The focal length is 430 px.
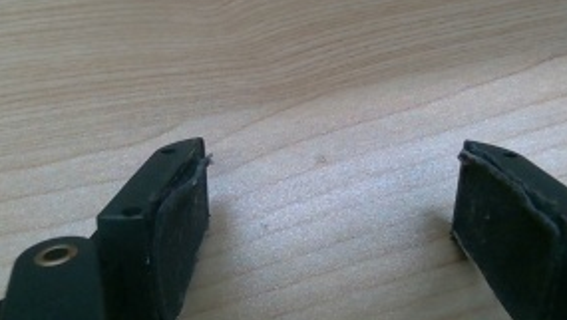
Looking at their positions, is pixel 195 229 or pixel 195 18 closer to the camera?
pixel 195 229

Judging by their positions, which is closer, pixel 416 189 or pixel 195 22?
pixel 416 189

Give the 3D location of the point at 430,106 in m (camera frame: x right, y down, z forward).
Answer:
(0.043, -0.016, 0.125)

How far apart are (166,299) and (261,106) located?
0.068 metres

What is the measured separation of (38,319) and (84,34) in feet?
0.366

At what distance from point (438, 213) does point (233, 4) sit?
9.4 cm

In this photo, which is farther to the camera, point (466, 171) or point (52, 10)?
point (52, 10)

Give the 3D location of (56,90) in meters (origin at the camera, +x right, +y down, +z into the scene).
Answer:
(-0.068, -0.021, 0.130)

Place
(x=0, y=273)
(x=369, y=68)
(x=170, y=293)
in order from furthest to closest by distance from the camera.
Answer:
(x=369, y=68)
(x=0, y=273)
(x=170, y=293)

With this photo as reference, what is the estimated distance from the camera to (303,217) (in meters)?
0.110

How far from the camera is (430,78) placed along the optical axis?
13.0 cm

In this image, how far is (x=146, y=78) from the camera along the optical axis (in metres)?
0.131

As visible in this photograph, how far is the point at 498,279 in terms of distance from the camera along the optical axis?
3.10 inches

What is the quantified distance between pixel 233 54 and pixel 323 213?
59mm

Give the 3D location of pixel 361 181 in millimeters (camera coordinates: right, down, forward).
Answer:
(21, 6, 115)

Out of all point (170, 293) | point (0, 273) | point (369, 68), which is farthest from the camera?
point (369, 68)

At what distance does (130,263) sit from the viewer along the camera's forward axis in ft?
0.220

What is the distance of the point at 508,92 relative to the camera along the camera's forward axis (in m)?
0.127

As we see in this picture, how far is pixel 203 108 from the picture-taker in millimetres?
126

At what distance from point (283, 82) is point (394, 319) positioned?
2.83 inches

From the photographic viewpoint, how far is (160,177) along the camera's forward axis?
7.7 centimetres

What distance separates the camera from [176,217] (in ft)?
0.250

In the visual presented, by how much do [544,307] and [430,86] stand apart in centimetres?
7.6
